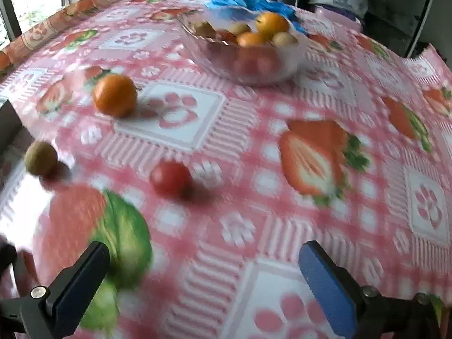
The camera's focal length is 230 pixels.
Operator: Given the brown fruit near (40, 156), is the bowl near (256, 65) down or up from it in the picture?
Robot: up
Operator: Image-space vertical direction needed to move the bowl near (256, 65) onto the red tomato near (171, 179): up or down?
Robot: down
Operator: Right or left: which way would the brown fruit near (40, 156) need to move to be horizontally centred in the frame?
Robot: right
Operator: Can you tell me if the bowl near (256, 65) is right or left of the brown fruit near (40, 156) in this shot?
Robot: right
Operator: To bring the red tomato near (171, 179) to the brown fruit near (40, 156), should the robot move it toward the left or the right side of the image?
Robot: left
